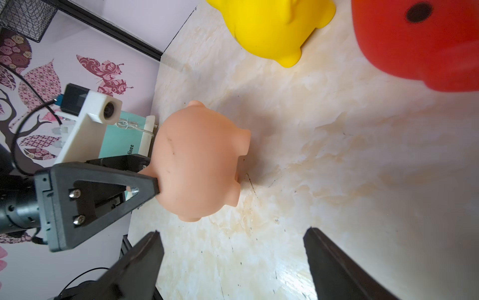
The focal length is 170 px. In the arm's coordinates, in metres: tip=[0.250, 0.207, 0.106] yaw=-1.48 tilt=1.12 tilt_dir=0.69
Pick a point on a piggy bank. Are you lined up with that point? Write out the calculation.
Piggy bank: pixel (270, 26)
Where the gripper would land if it went straight down: (315, 231)
Offset right in the image ≈ 0.021 m (as if seen from straight overhead; perspective puts the point's pixel left of the landing spot)
Offset up in the image ≈ 0.163 m
Image right, in the arm's axes = (cos(yaw), sin(yaw)) = (cos(-1.48), sin(-1.48)) = (0.091, -0.996)
Image up, in the arm's axes = (-sin(yaw), cos(yaw)) = (0.996, 0.091)
Move = offset right * image right + offset up * image up = 0.021 * (0.091, -0.996) + 0.163 * (0.996, 0.091) = (0.164, -0.006) m
New position = tip + move = (0.250, 0.207) + (0.164, -0.006) = (0.414, 0.201) m
Length of the move = sqrt(0.164^2 + (-0.006)^2) = 0.164 m
Lined up (within 0.02 m)? 0.164 >= 0.02, so no
